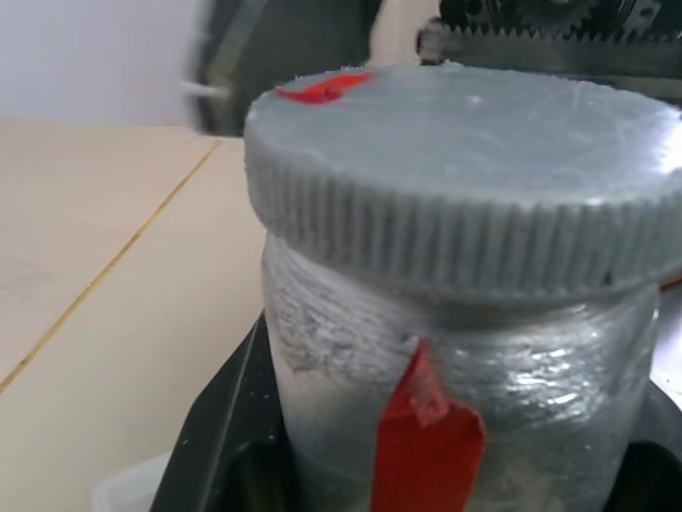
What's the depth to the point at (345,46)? Its depth is about 8.4 centimetres.
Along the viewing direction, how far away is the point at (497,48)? 9.8 centimetres from the camera.
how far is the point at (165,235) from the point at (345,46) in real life Looks like 35.2 centimetres.
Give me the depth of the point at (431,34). Looks like 10.1 centimetres.
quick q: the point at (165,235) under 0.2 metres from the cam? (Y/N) N
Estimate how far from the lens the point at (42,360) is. It's about 28.8 centimetres away.
